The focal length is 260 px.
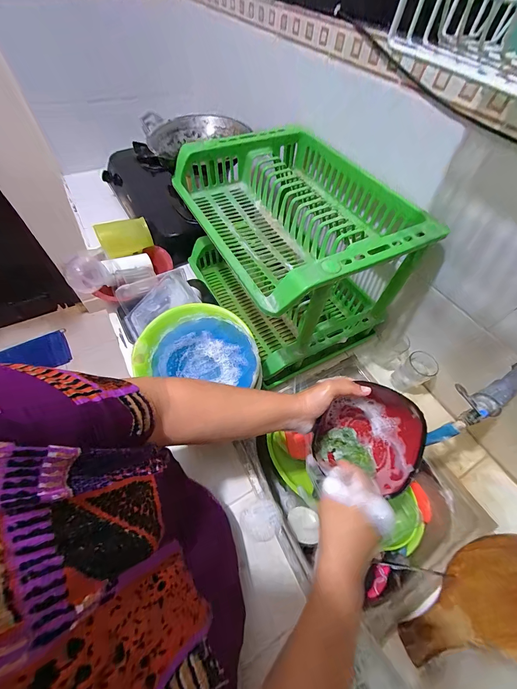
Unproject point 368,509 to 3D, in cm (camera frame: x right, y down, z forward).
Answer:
(12.2, 18.2, 28.9)

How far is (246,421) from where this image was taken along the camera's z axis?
0.360m

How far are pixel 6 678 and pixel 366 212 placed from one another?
2.480 ft

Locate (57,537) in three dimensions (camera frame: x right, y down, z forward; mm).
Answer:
(-141, 135, 184)

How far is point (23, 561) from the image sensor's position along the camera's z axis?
0.534 ft

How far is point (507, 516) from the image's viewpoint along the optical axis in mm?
525

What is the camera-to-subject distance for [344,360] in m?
0.705

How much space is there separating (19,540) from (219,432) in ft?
0.694

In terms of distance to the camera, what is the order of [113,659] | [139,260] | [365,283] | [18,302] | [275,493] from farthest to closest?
[18,302] → [139,260] → [365,283] → [275,493] → [113,659]

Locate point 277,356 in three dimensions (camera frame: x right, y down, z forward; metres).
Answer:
(0.042, 0.026, 0.562)

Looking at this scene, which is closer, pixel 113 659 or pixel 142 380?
pixel 113 659

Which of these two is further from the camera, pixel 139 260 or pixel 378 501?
pixel 139 260

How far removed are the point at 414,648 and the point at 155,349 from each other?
0.618 meters

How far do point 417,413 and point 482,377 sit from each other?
8.95 inches

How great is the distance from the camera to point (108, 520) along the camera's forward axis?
0.742 feet

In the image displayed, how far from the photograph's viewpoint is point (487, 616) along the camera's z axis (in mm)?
371

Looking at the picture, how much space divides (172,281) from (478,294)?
0.628 meters

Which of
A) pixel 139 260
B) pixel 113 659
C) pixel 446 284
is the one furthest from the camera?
pixel 139 260

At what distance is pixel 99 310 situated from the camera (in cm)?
175.6

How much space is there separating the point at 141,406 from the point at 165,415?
0.038 metres

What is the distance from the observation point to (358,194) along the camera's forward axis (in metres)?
0.590

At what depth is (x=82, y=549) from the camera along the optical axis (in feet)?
0.641

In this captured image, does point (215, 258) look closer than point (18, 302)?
Yes
